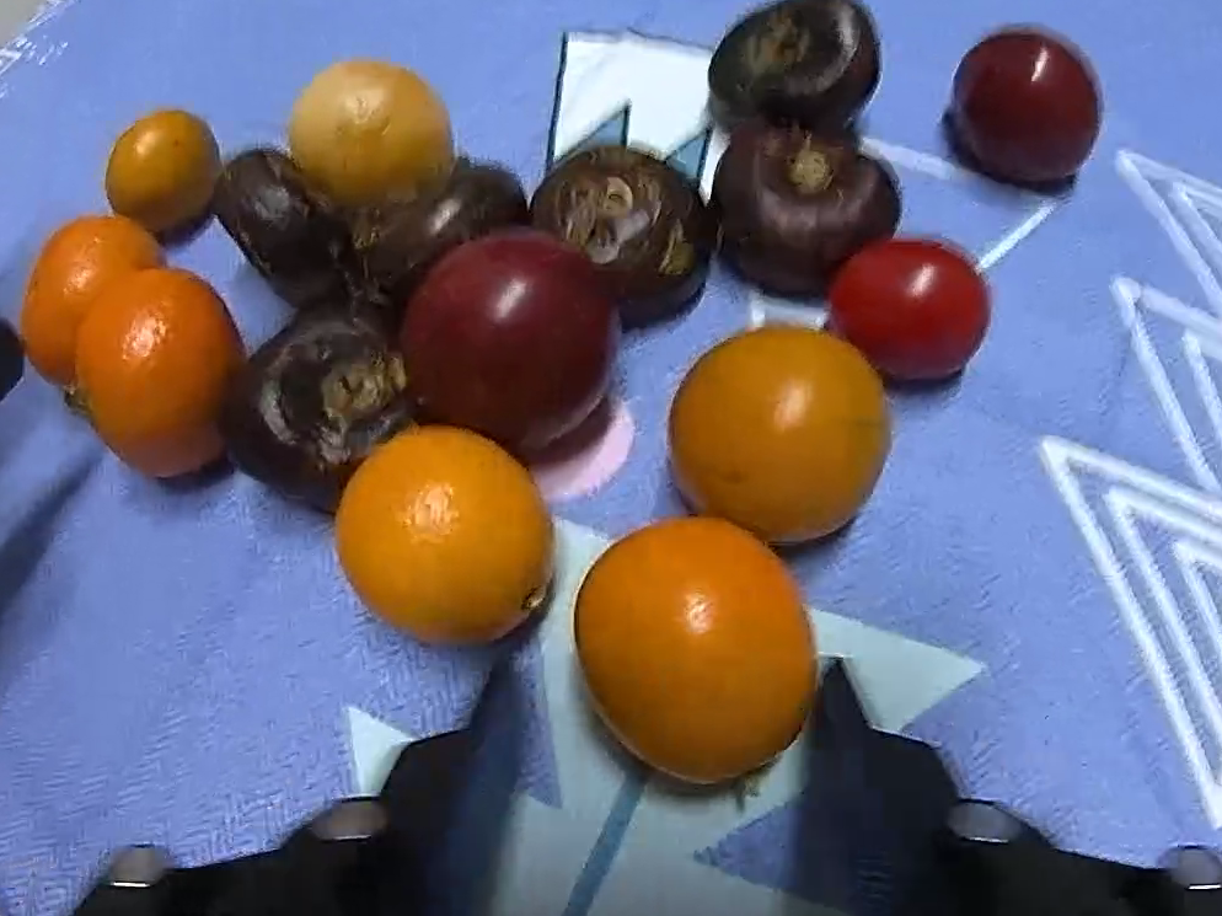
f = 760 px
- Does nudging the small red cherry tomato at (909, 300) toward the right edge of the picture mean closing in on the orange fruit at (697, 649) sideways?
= no
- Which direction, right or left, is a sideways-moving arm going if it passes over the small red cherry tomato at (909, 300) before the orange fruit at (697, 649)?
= left
